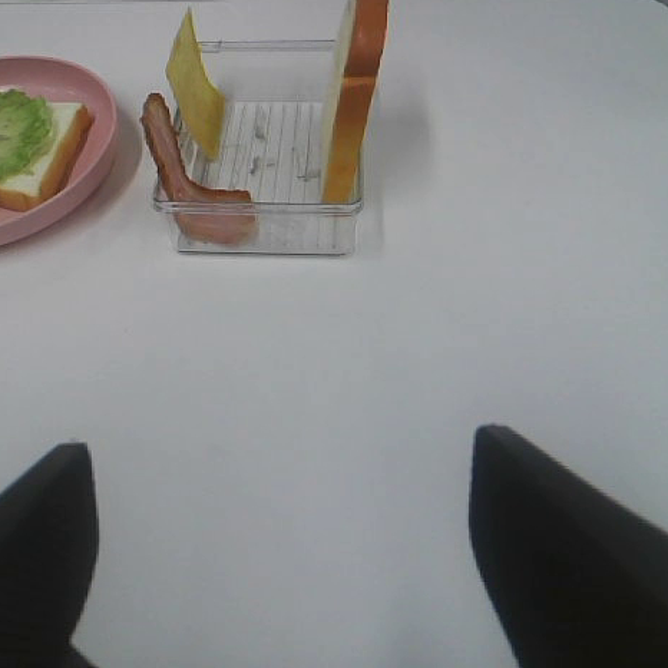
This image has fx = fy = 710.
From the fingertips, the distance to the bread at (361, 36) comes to 352 mm.
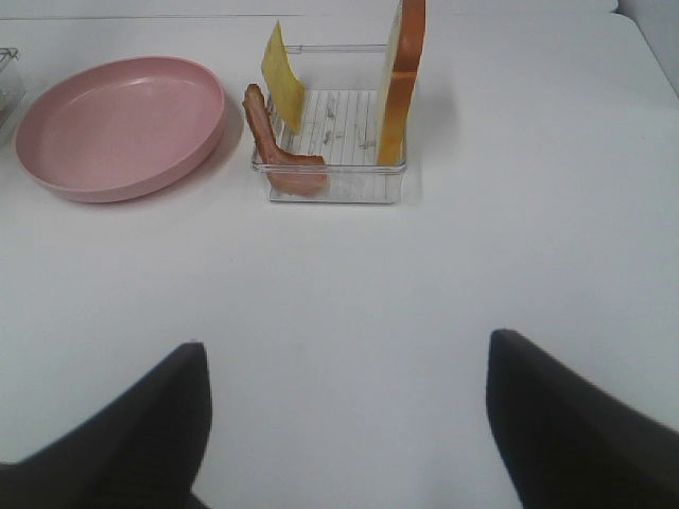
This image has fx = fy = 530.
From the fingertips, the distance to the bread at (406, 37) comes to 353 mm.
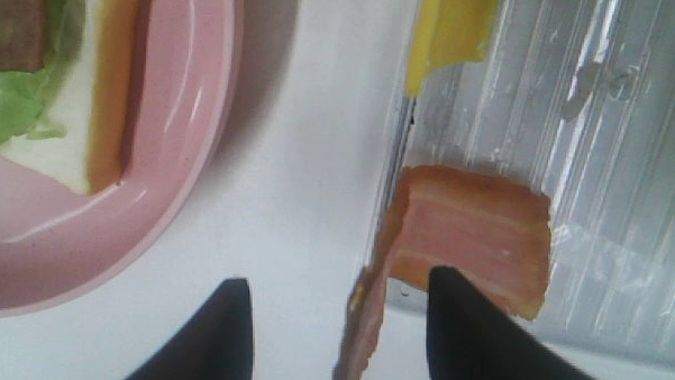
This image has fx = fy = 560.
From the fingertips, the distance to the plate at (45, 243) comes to 139 mm.
